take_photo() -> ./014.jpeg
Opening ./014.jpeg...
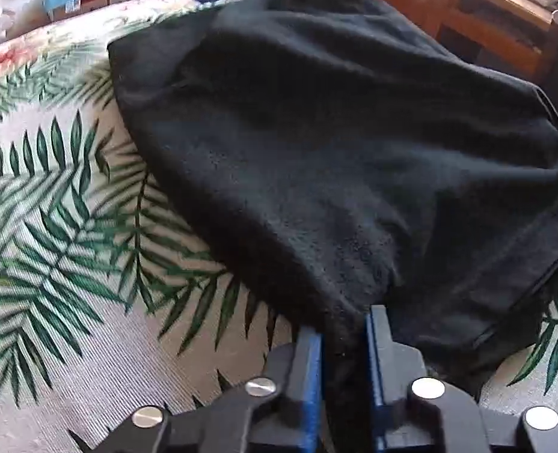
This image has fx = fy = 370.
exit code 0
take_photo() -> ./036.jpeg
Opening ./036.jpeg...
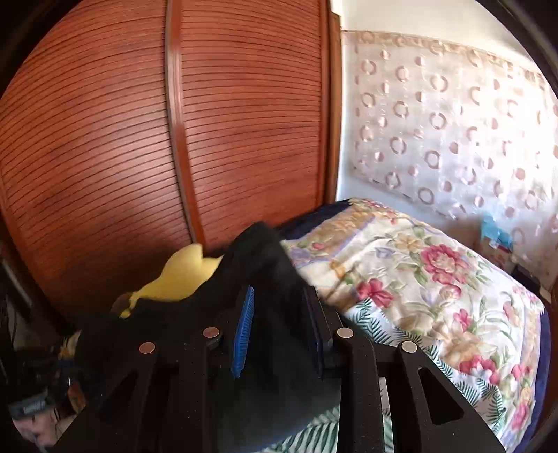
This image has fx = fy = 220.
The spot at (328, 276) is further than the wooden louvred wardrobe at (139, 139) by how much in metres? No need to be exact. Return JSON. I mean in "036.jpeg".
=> {"answer_m": 0.24}
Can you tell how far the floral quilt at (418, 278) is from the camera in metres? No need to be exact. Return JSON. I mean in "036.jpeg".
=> {"answer_m": 0.75}
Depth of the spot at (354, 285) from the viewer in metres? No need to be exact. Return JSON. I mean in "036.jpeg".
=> {"answer_m": 0.73}
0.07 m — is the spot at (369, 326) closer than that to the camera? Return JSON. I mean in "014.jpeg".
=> {"answer": false}
